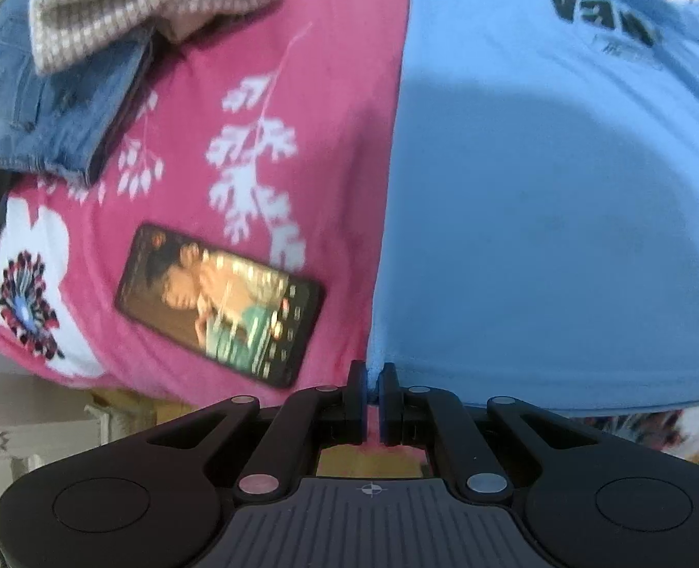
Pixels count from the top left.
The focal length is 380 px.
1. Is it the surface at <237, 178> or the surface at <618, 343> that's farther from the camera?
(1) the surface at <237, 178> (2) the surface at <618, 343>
(1)
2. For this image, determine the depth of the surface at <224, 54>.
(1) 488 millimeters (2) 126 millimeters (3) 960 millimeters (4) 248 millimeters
(4)
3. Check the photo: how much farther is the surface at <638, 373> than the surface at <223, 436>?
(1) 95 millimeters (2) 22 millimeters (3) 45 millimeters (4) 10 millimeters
(1)
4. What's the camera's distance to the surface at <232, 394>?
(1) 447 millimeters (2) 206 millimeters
(2)
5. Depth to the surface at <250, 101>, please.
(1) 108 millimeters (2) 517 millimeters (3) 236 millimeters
(3)
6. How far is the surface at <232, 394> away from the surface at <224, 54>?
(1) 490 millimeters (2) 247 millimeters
(2)
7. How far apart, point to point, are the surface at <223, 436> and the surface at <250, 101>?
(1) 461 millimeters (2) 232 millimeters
(2)
